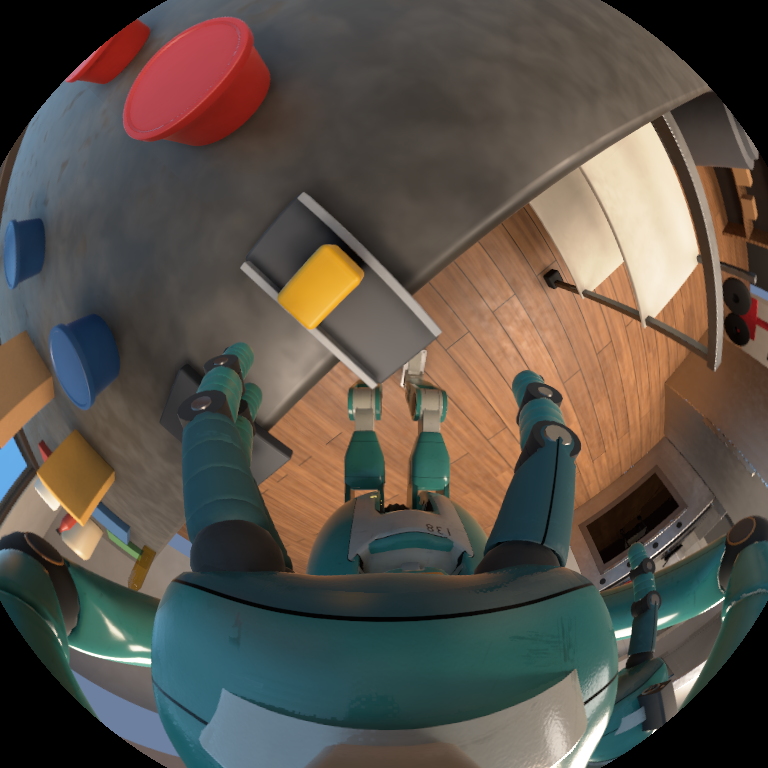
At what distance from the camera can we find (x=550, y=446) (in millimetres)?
71

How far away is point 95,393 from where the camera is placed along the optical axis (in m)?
0.167

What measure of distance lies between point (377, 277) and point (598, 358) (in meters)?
1.623

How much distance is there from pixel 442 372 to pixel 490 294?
42.9 cm

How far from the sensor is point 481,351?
118.8 cm

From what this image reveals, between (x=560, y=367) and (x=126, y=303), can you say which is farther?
(x=560, y=367)

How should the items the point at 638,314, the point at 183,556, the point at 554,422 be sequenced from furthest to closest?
the point at 183,556
the point at 638,314
the point at 554,422

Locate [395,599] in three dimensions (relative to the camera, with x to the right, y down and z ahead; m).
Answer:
(0.002, 0.028, 0.027)

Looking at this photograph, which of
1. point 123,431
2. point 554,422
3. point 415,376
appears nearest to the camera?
point 554,422

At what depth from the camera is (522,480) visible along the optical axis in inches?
2.54

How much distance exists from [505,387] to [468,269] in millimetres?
636

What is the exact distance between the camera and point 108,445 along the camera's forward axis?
0.908ft

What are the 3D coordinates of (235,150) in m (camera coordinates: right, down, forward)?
(-0.109, -0.172, 0.119)

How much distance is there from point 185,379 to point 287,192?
0.596 feet

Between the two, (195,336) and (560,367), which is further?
(560,367)

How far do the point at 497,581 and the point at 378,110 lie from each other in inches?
9.15

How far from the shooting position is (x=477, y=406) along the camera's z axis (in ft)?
4.402

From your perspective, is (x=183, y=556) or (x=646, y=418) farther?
(x=183, y=556)

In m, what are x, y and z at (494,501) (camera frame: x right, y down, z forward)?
(0.849, 0.903, 1.786)

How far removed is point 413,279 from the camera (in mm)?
176

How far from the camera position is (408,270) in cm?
17.2

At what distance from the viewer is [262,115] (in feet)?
0.349

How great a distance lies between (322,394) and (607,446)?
7.091 ft
